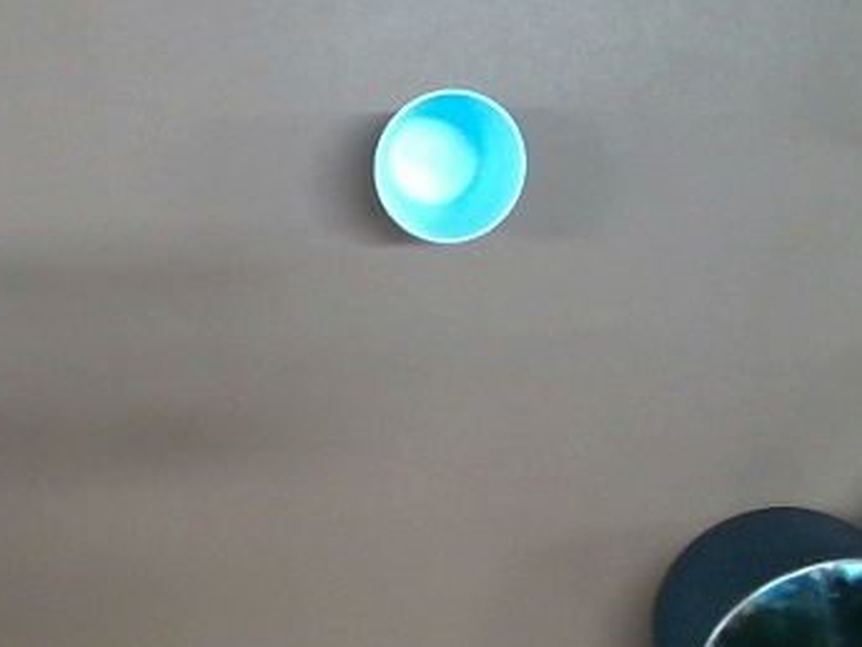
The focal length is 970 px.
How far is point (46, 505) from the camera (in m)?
0.625
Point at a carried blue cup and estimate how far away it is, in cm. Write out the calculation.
Position in the image: (452, 156)
Opposite edges: (395, 220), (505, 110)
Apparent span = sqrt((505 - 395)^2 + (220 - 110)^2) = 156 px
Actual span: about 8.4 cm
Depth = focal length * actual span / apparent span = 970 * 8.4 / 156 = 52.2 cm
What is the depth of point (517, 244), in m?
0.576
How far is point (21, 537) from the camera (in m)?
0.631
